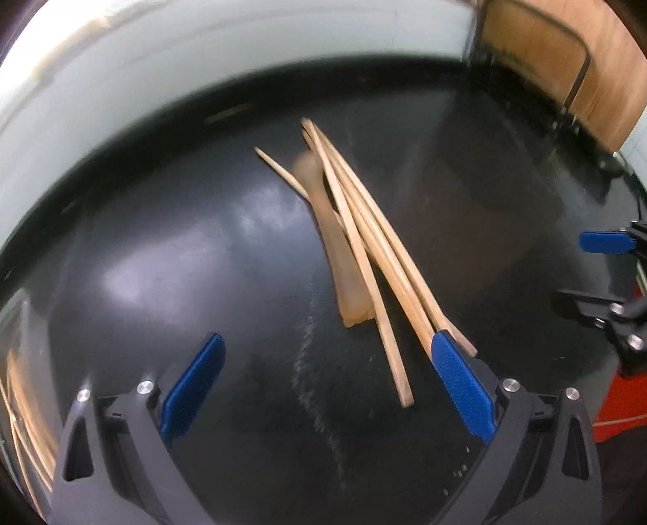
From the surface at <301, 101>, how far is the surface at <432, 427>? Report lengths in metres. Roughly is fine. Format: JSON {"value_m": 0.34}
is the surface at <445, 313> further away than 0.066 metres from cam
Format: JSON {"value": true}
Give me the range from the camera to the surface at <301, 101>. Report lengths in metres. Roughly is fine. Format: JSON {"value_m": 0.26}
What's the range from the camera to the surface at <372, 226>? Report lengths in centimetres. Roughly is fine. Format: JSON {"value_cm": 16}
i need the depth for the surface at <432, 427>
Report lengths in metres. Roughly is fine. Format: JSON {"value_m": 0.12}
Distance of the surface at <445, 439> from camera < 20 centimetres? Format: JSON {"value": true}
